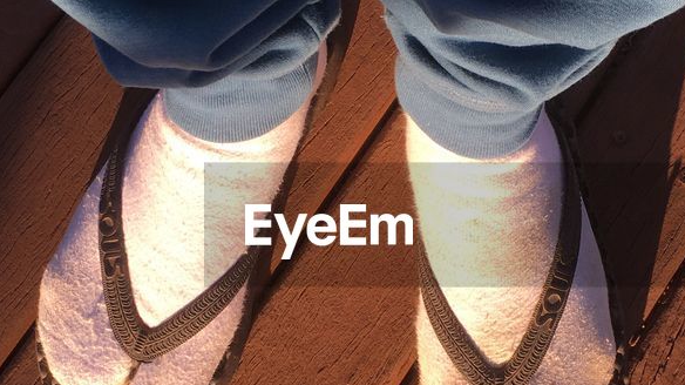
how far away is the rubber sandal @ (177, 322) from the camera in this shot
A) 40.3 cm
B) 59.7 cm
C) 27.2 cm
B) 59.7 cm
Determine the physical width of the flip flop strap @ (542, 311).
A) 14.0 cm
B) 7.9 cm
B) 7.9 cm
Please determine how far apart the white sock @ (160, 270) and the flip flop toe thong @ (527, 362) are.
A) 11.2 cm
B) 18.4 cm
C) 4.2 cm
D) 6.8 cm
B) 18.4 cm
